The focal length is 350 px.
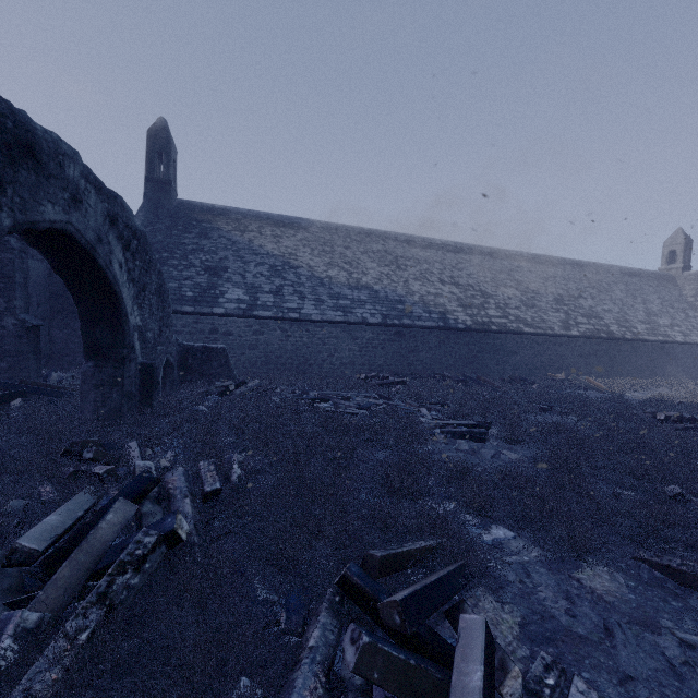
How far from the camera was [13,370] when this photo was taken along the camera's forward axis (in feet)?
30.0

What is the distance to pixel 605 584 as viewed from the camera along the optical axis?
348 cm

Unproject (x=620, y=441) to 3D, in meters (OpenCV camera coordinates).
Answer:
(6.04, 2.05, 7.78)

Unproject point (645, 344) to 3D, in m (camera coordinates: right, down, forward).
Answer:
(18.72, -0.31, 22.06)

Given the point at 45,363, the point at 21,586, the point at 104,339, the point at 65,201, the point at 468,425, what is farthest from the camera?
the point at 45,363

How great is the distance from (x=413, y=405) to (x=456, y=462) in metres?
5.27

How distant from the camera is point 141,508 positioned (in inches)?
148

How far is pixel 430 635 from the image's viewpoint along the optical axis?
262 centimetres

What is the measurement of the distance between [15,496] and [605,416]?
12608 mm

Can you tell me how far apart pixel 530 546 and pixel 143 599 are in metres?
3.97

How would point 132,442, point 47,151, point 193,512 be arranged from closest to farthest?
point 193,512 → point 47,151 → point 132,442

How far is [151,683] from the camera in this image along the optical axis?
6.38 ft

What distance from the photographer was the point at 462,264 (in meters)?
23.0

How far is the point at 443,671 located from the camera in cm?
229

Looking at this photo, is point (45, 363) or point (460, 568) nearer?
point (460, 568)

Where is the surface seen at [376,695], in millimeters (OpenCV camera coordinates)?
(181, 2250, 2268)

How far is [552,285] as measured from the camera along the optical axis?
79.0 ft

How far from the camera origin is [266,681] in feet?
6.88

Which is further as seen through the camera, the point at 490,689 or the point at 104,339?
the point at 104,339

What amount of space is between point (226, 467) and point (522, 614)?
12.5 ft

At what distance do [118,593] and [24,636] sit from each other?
1.75 feet

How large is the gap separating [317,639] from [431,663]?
30.0 inches

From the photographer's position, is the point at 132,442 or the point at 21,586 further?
the point at 132,442
